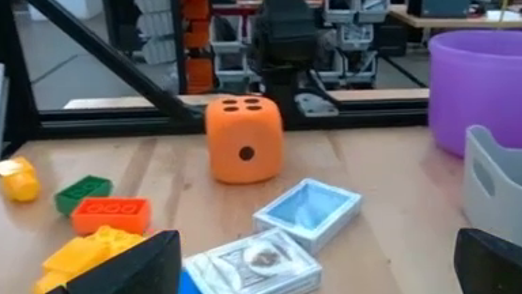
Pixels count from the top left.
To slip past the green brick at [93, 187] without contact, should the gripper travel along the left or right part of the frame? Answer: right
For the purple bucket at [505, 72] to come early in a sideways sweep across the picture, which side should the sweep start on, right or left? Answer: right
